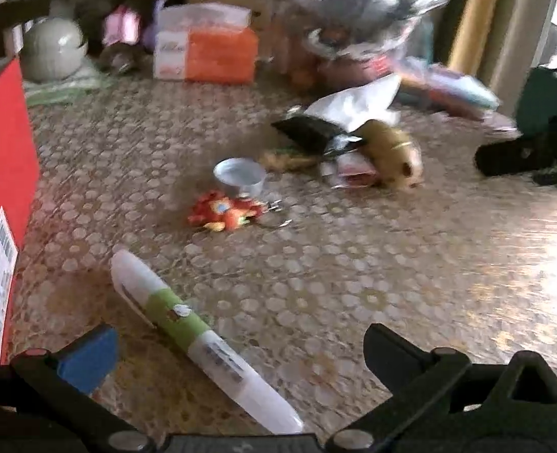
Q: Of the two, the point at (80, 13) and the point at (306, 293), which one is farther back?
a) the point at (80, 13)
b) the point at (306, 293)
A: a)
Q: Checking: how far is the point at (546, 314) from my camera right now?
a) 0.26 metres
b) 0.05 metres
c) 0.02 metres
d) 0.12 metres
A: a)
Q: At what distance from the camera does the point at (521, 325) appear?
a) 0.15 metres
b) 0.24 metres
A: b)
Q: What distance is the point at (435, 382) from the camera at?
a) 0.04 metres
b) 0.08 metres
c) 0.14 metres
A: b)
